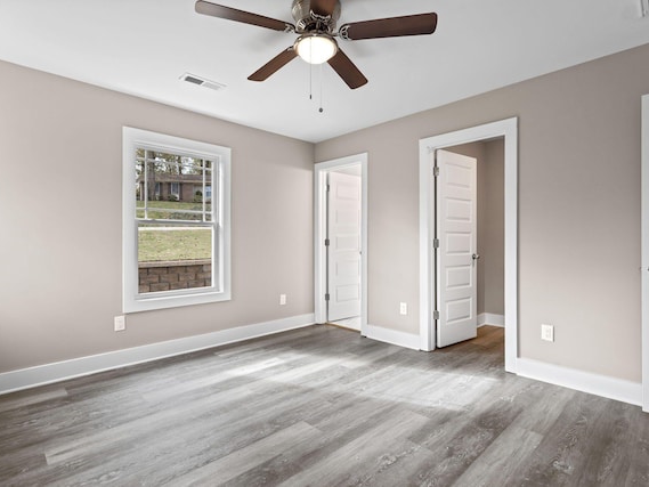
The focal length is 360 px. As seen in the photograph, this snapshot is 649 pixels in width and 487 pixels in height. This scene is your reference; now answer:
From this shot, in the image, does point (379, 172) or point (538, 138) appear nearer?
point (538, 138)

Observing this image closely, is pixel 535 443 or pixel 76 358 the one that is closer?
pixel 535 443

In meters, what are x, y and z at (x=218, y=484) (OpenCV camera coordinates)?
(-0.52, 1.17, 1.73)

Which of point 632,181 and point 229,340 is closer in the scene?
point 632,181

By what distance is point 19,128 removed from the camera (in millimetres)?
2775

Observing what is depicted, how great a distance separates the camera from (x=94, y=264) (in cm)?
315

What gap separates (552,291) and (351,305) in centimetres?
288

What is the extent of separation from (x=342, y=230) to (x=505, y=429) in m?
3.35

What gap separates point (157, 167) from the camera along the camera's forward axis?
362cm

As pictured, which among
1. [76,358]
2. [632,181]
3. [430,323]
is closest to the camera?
[632,181]

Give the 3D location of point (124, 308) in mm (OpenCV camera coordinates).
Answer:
(-1871, 610, 3324)

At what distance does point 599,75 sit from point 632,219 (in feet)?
3.62

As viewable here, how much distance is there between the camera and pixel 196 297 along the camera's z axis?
12.5 feet

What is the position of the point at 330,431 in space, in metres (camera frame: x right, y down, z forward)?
(0.03, 1.17, 2.21)

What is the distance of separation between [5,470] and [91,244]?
1.80 m

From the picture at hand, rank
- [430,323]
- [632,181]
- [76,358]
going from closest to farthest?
[632,181] → [76,358] → [430,323]

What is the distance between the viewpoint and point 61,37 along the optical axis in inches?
94.6

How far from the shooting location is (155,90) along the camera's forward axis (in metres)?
3.25

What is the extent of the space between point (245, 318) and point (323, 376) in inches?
59.1

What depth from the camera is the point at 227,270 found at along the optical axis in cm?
406

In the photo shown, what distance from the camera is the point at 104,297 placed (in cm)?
321

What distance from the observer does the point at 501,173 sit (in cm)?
485

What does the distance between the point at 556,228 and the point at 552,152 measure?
0.62m
